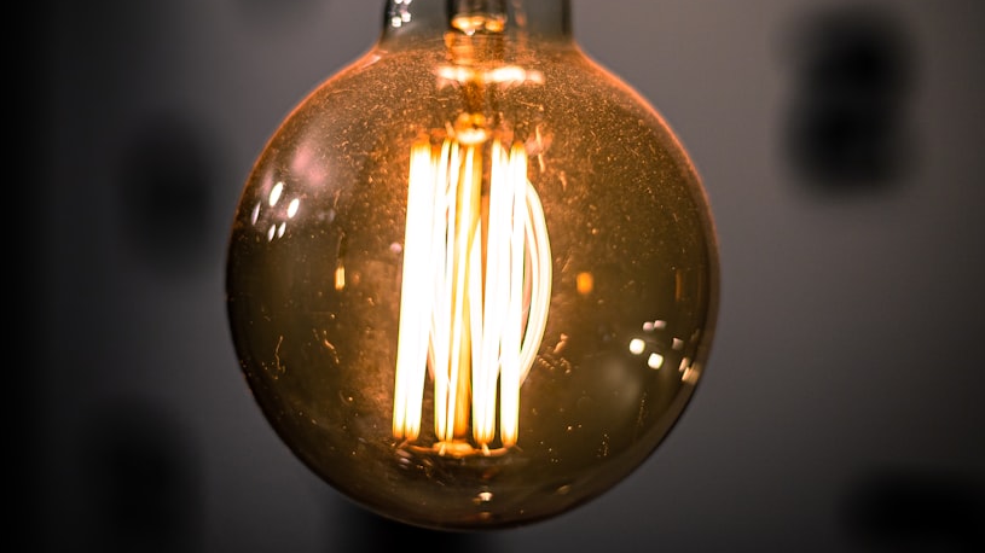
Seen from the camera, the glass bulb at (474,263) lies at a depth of 332 mm.
